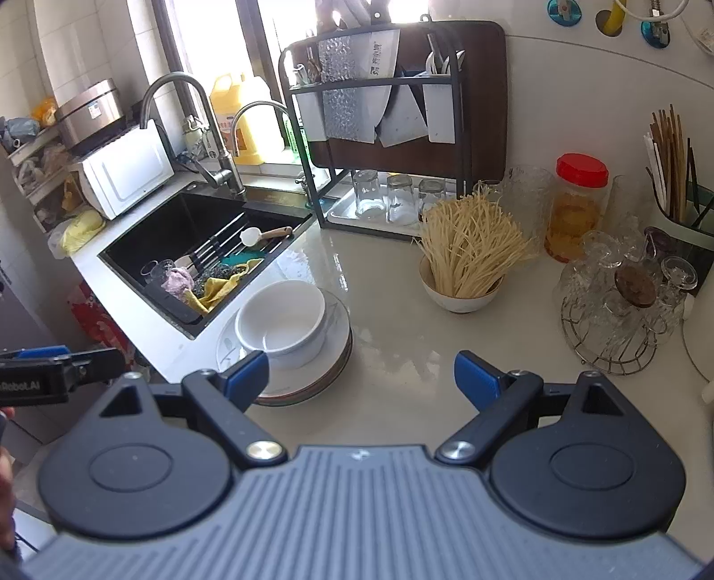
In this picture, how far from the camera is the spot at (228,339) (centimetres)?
~42.5 cm

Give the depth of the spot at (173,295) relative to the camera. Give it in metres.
~0.635 m

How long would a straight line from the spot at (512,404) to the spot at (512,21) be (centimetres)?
~56.3 cm

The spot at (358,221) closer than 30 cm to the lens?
no

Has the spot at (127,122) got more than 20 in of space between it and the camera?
yes

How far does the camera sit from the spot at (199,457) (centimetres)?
~4.8 cm

